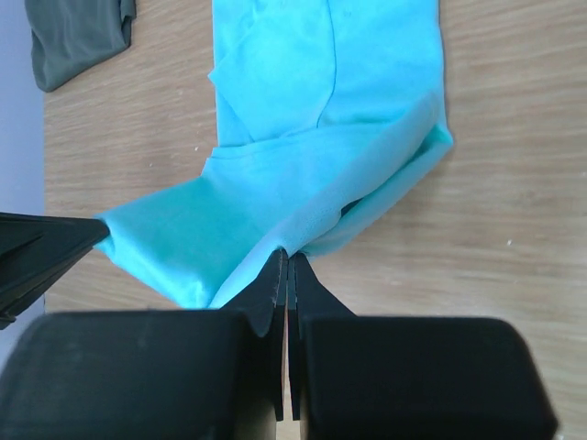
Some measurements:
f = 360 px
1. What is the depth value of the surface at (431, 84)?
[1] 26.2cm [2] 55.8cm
1
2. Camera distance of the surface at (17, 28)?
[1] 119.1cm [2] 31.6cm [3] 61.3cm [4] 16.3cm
3
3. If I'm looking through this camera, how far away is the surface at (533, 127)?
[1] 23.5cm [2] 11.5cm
1
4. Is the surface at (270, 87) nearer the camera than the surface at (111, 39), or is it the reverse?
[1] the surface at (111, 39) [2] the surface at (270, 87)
2
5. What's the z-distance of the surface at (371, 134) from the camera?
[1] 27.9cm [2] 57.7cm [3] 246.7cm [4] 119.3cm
1
